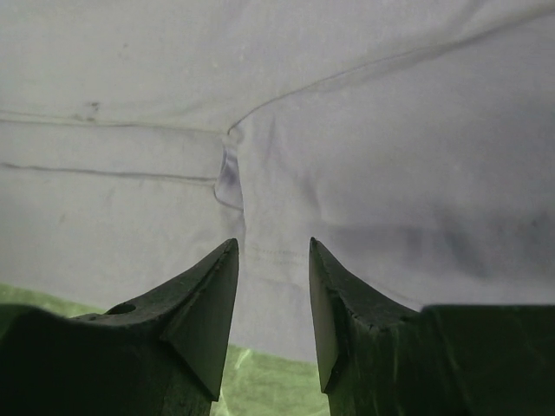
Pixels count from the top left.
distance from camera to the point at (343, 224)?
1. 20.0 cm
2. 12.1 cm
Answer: 1
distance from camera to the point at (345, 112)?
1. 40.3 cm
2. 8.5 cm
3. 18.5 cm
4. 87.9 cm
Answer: 3
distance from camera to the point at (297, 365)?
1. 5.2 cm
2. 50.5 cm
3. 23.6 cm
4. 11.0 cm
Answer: 3
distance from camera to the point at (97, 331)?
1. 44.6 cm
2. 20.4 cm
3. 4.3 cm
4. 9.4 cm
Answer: 3
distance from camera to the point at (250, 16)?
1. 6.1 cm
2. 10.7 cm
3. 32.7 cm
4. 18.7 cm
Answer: 4
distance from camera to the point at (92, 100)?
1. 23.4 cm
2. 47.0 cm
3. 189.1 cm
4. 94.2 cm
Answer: 1
